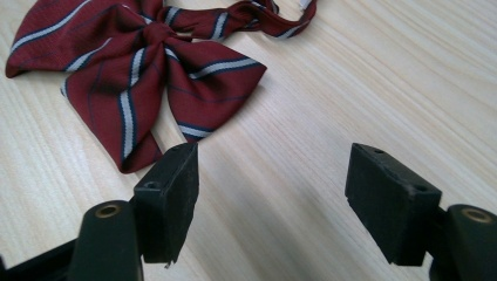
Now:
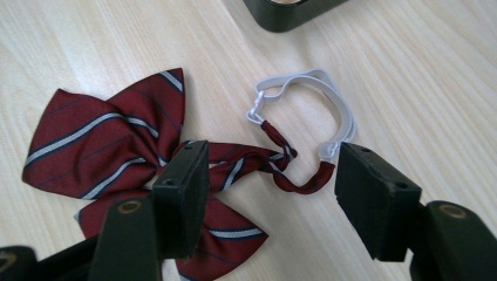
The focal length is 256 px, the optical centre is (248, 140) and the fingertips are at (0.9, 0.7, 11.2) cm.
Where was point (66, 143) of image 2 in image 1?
[50, 30]
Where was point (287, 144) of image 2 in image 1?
[271, 1]
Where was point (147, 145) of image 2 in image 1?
[131, 10]
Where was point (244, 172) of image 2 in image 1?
[231, 28]
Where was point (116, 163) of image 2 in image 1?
[102, 37]
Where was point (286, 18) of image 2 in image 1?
out of view
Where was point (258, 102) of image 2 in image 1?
out of view
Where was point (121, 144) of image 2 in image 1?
[105, 15]
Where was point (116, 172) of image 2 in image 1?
[102, 45]
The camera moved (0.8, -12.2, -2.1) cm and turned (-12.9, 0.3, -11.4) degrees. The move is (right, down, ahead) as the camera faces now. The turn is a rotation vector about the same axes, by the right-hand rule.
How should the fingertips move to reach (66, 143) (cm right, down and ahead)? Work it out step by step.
Match in image 1: (50, 30)
Lens distortion: small
With the camera's turn undone = (50, 30) rotated by (12.9, -0.3, 11.4) degrees = (52, -94)
Parallax in y = -94 - 143 = -237 px
Pixels from centre = -94 - 140 = -234 px
Depth = (focal length × move down - pixels from centre × move ahead) / parallax = (256 × (-12.2) - (-234) × (-2.1)) / (-237) = (-3123.2 - 491.4) / (-237) = -3614.6 / (-237) = 15.3 cm
Right of the camera = (x - centre x) × depth / focal length = (66 - 248) × 15.3 / 256 = -10.9 cm
Down from the camera = (y - centre y) × depth / focal length = (143 - 140) × 15.3 / 256 = 0.2 cm
Offset = (right, down, depth) - fingertips = (-10.9, 0.2, 15.3) - (0.9, 0.7, 11.2) = (-11.8, -0.5, 4.1) cm
Between the fingers? no
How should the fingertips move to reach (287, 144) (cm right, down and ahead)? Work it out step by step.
Match in image 1: (271, 1)
Lens distortion: small
With the camera's turn undone = (271, 1) rotated by (12.9, -0.3, 11.4) degrees = (311, -76)
Parallax in y = -76 - 144 = -220 px
Pixels from centre = -76 - 140 = -216 px
Depth = (focal length × move down - pixels from centre × move ahead) / parallax = (256 × (-12.2) - (-216) × (-2.1)) / (-220) = (-3123.2 - 453.6) / (-220) = -3576.8 / (-220) = 16.3 cm
Right of the camera = (x - centre x) × depth / focal length = (287 - 248) × 16.3 / 256 = 2.5 cm
Down from the camera = (y - centre y) × depth / focal length = (144 - 140) × 16.3 / 256 = 0.3 cm
Offset = (right, down, depth) - fingertips = (2.5, 0.3, 16.3) - (0.9, 0.7, 11.2) = (1.6, -0.4, 5.1) cm
Between the fingers? no
